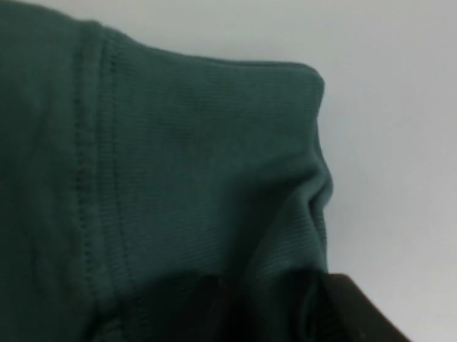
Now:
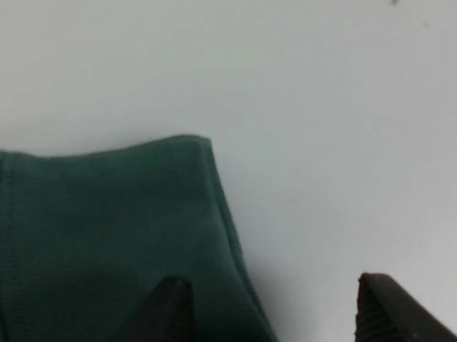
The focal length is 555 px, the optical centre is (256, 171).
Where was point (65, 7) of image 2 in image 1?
out of view
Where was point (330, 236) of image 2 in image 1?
[436, 172]
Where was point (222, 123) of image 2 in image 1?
[336, 42]
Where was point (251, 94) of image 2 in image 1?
[368, 17]
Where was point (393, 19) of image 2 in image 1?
out of view
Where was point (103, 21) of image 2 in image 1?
out of view
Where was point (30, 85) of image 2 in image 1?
out of view
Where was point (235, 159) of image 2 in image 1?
[347, 81]
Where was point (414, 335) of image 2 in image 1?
on the gripper
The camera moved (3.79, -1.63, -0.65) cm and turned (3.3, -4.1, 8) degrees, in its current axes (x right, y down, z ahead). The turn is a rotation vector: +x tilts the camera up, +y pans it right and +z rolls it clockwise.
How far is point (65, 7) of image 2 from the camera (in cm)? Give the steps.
Same point in image 1: out of view, so can't triangulate
Estimated depth ≈ 16.8 cm
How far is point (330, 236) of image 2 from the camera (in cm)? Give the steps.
Same point in image 1: (436, 172)
Lens distortion: small
With the camera's turn undone = (436, 172) rotated by (-3.3, 4.1, -8) degrees = (482, 176)
Shift in x = 482 - 330 = 152 px
Pixels from centre = 482 - 256 = 226 px
Depth = (focal length · move right - pixels from centre · move ahead) / shift = (555 · 3.79 - 226 · (-0.65)) / 152 = (2103.45 - (-146.9)) / 152 = 2250.35 / 152 = 14.8 cm
